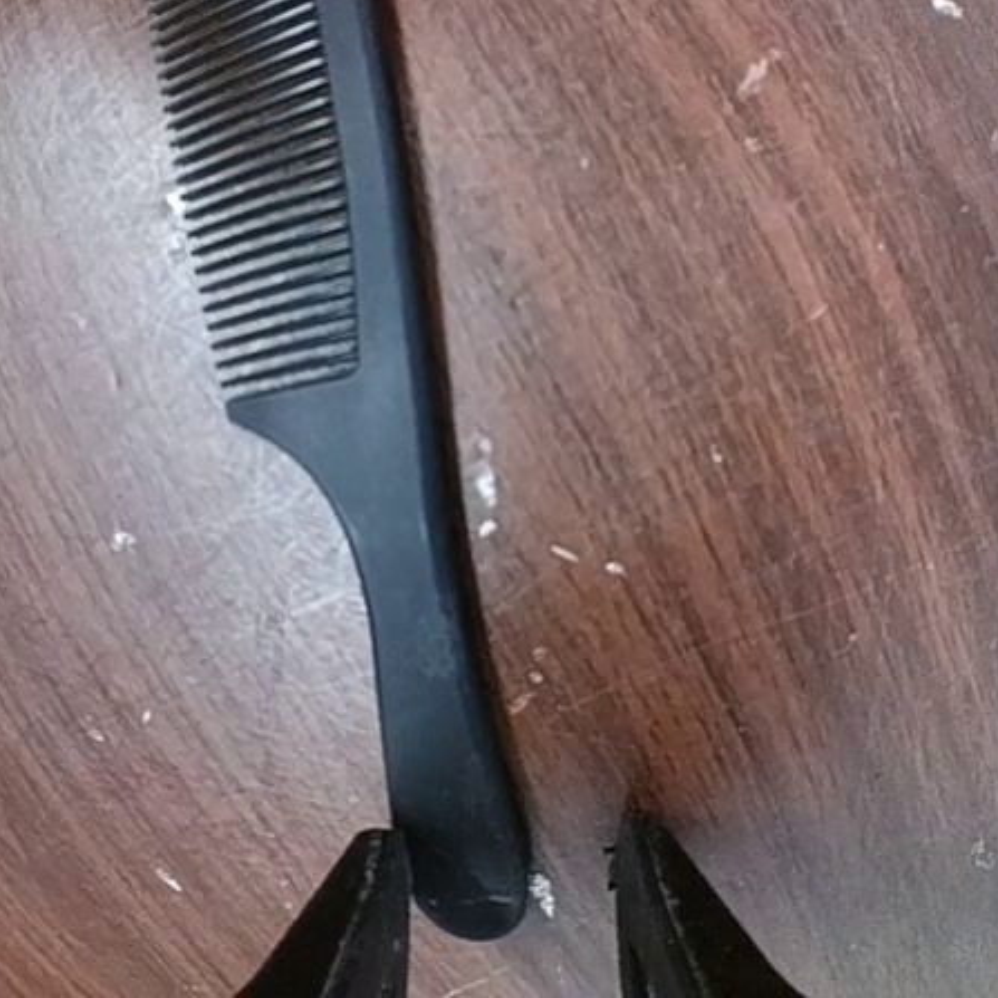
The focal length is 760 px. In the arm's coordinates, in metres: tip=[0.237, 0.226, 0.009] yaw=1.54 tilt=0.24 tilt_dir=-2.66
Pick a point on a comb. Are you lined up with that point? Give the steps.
Comb: pixel (282, 114)
Where the gripper would land: (512, 860)
Gap right in the picture ~ -0.024 m
Gap up in the picture ~ 0.095 m
Picture right, in the arm's axes = (cos(yaw), sin(yaw)) = (cos(1.54), sin(1.54)) = (0.031, 1.000)
Picture up, in the arm's axes = (-sin(yaw), cos(yaw)) = (-1.000, 0.031)
Move = gap right * picture right + gap up * picture up = -0.024 * (0.031, 1.000) + 0.095 * (-1.000, 0.031) = (-0.096, -0.021) m
New position = tip + move = (0.237, 0.226) + (-0.096, -0.021) = (0.141, 0.205) m
Distance to move = sqrt((-0.096)**2 + (-0.021)**2) = 0.098 m
Lined up (within 0.02 m)? 0.098 >= 0.02, so no
